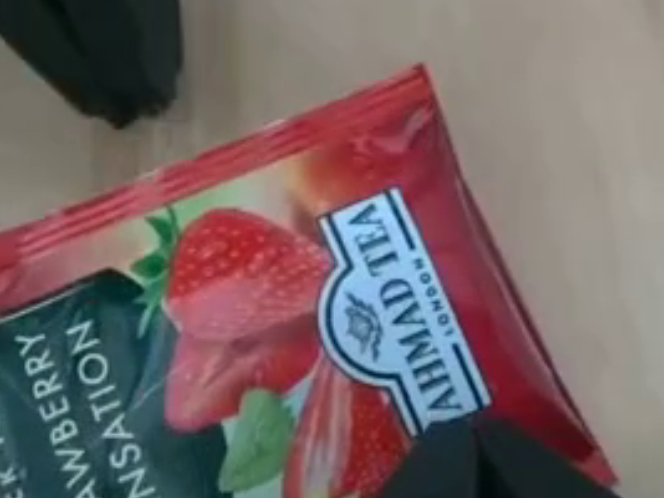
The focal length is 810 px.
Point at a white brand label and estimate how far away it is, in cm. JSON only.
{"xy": [396, 354], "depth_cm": 10.5}
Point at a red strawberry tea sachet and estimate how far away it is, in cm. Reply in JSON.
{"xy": [212, 377], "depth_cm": 10.4}
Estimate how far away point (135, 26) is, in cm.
11.0
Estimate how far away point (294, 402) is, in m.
0.103
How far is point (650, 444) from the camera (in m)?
0.105
